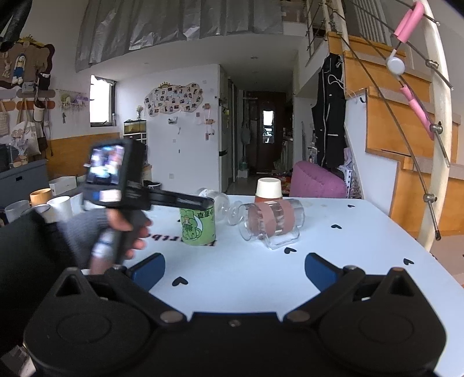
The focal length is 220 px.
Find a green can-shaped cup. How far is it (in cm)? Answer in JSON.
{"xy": [199, 227], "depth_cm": 41.2}
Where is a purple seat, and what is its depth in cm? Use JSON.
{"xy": [311, 181], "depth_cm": 106.1}
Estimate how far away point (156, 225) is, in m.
0.514
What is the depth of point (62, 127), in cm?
181.0
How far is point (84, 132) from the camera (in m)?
2.220
